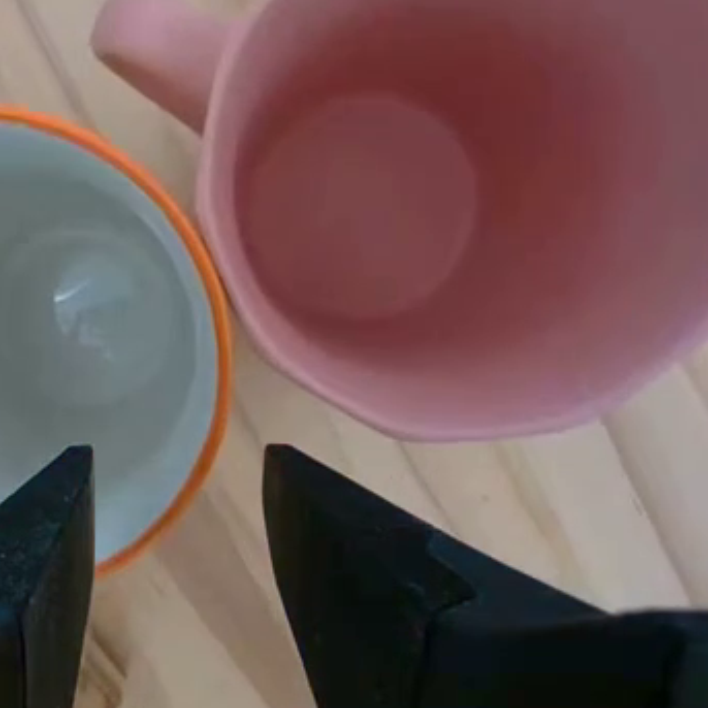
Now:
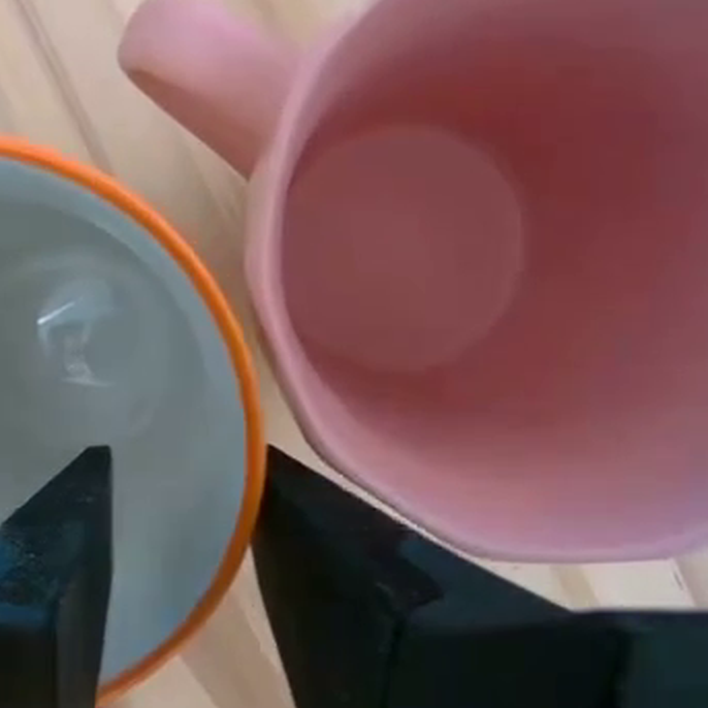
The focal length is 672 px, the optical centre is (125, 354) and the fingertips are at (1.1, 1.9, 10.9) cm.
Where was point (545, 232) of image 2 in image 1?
[493, 181]
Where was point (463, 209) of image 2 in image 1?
[420, 167]
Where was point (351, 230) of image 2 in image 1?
[319, 189]
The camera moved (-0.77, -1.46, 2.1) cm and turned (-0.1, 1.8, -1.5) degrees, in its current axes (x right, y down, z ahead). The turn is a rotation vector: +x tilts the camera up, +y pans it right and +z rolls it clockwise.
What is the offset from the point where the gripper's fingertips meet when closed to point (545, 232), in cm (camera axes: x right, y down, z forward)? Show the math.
In image 1: (493, 181)
Lens distortion: small
With the camera's turn undone = (493, 181) rotated by (0.1, -1.8, 1.5) degrees = (470, 192)
Parallax in x = 470 - 545 = -75 px
Pixels from centre = 470 - 125 = 345 px
Depth = (focal length * move right - pixels from centre * move ahead) / parallax = (672 * (-0.77) - 345 * 2.1) / (-75) = (-517.44 - 724.5) / (-75) = -1241.94 / (-75) = 16.6 cm
Right of the camera ~ 10.6 cm
Down from the camera ~ -3.0 cm
Offset = (right, down, depth) - fingertips = (10.6, -3.0, 16.6) - (1.1, 1.9, 10.9) = (9.5, -4.9, 5.7) cm
Between the fingers? no
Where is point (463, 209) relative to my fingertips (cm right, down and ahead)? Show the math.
In image 1: (420, 167)
Lens distortion: small
With the camera's turn undone = (420, 167) rotated by (0.1, -1.8, 1.5) degrees = (400, 176)
Parallax in x = 400 - 463 = -63 px
Pixels from centre = 400 - 125 = 275 px
Depth = (focal length * move right - pixels from centre * move ahead) / parallax = (672 * (-0.77) - 275 * 2.1) / (-63) = (-517.44 - 577.5) / (-63) = -1094.94 / (-63) = 17.4 cm
Right of the camera = (x - centre x) * depth / focal length = (463 - 125) * 17.4 / 672 = 8.8 cm
Down from the camera = (y - centre y) * depth / focal length = (209 - 354) * 17.4 / 672 = -3.8 cm
Offset = (right, down, depth) - fingertips = (8.8, -3.8, 17.4) - (1.1, 1.9, 10.9) = (7.7, -5.7, 6.5) cm
Between the fingers? no
